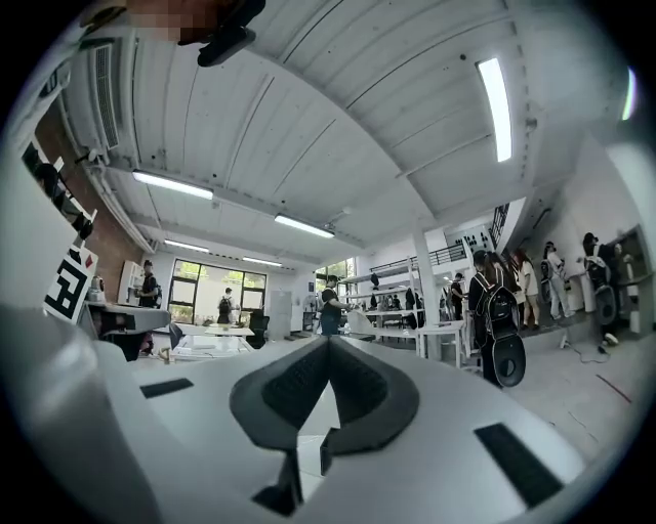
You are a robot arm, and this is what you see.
Operator: Tell me the distance from the viewpoint to the spot at pixel (195, 312). Give it in meters. Return JSON.
Robot: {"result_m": 3.76}
Operator: which of the spot at pixel (289, 132) and the spot at pixel (449, 311) does the camera see from farther away
Return JSON.
Robot: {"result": "spot at pixel (449, 311)"}
Operator: Any idea how far the spot at pixel (195, 312) is from the spot at pixel (219, 279) (meters)? Return JSON.
Robot: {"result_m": 1.33}
Operator: Give the depth of the spot at pixel (194, 288) relative to the camera. Give it in meters. Return JSON.
Robot: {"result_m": 3.95}
Operator: Can you tell me whether the spot at pixel (219, 279) or the spot at pixel (456, 265) is closer to the camera? Return JSON.
Robot: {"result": "spot at pixel (456, 265)"}
Operator: The spot at pixel (190, 298) is how far from the camera (meters)? Return JSON.
Robot: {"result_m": 3.80}
